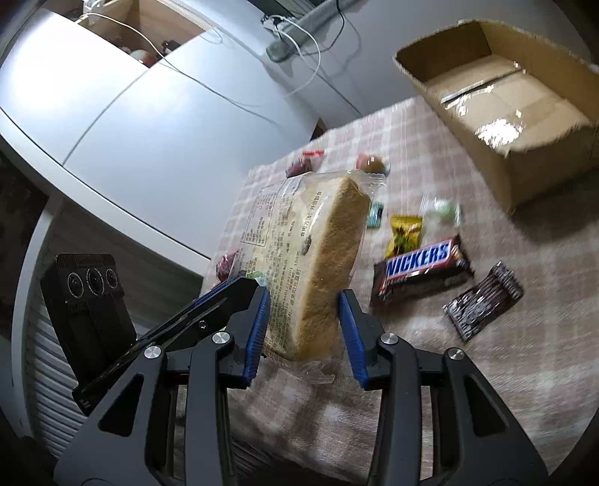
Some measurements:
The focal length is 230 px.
Where along the depth axis is pixel (437, 85), counting from the camera? Use millimeters. Answer in a sentence.
The z-distance from the camera to pixel (437, 85) is 209mm.
Could you figure out which of pixel (479, 127) and pixel (363, 360) is farther away? Answer in a sentence.
Seen from the camera, of pixel (479, 127) and pixel (363, 360) the further one is pixel (479, 127).
Which would the camera see as farther away: pixel (280, 261) or pixel (235, 74)? Answer in a sentence.
Of the pair pixel (280, 261) and pixel (235, 74), the one farther out is pixel (235, 74).
Estimate the camera's range to pixel (283, 101). Use millimeters. Answer in a sentence.
The depth at pixel (283, 101) is 637mm.
Less than 200mm between the lens and pixel (380, 341)?
yes
